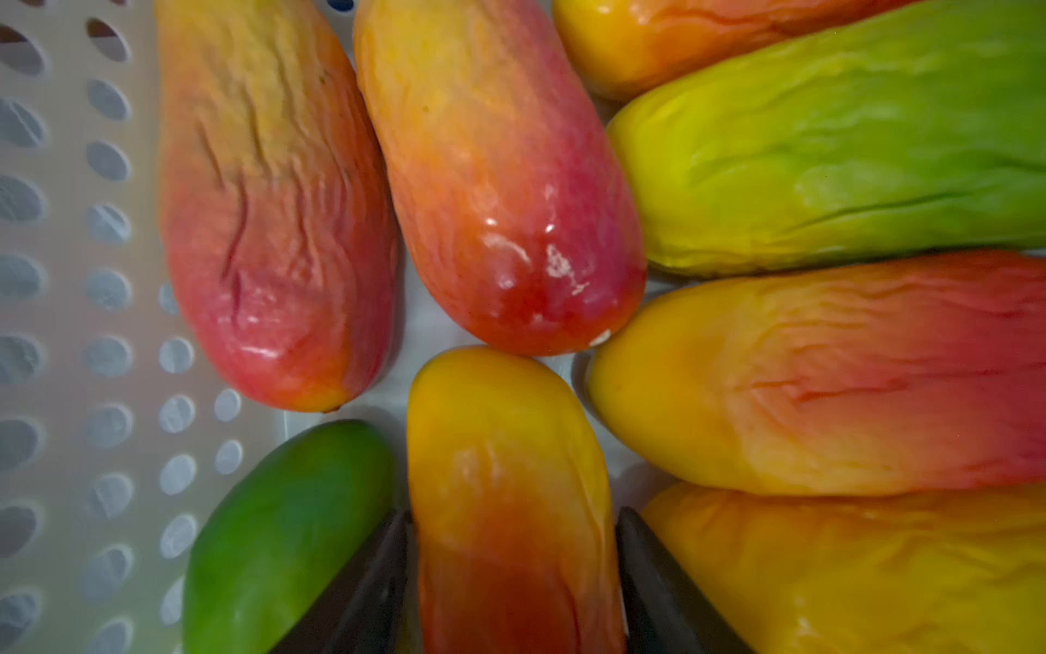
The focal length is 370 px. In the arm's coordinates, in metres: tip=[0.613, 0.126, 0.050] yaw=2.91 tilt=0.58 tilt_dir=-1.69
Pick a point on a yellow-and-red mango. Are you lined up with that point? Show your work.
Yellow-and-red mango: at (504, 454)
Spot straight below the gripper: (515, 528)
Offset right in the image ≈ -0.001 m
Offset up in the image ≈ 0.022 m
Image right, in the arm's axes = (cos(yaw), sin(yaw)) = (cos(2.91), sin(2.91)) = (-0.973, 0.230)
Image up, in the arm's axes = (-sin(yaw), cos(yaw)) = (-0.230, -0.973)
Move = offset right * image right + offset up * image up = -0.001 * (-0.973, 0.230) + 0.022 * (-0.230, -0.973) = (-0.004, -0.022) m
Goal = tip + move = (0.613, 0.126) + (-0.004, -0.022) = (0.609, 0.104) m
Distance to move = sqrt((-0.004)^2 + (-0.022)^2) = 0.022 m
Lined up (within 0.02 m)? 0.022 >= 0.02, so no
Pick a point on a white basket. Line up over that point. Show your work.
White basket: at (106, 363)
Spot straight below the gripper: (515, 528)
Offset right in the image ≈ -0.094 m
Offset up in the image ≈ 0.040 m
Image right, in the arm's axes = (cos(yaw), sin(yaw)) = (cos(2.91), sin(2.91)) = (-0.973, 0.230)
Image up, in the arm's axes = (-sin(yaw), cos(yaw)) = (-0.230, -0.973)
Move = offset right * image right + offset up * image up = -0.094 * (-0.973, 0.230) + 0.040 * (-0.230, -0.973) = (0.082, -0.061) m
Goal = tip + move = (0.613, 0.126) + (0.082, -0.061) = (0.695, 0.065) m
Distance to move = sqrt(0.082^2 + (-0.061)^2) = 0.102 m
Already lined up (within 0.02 m)? 0.102 >= 0.02, so no
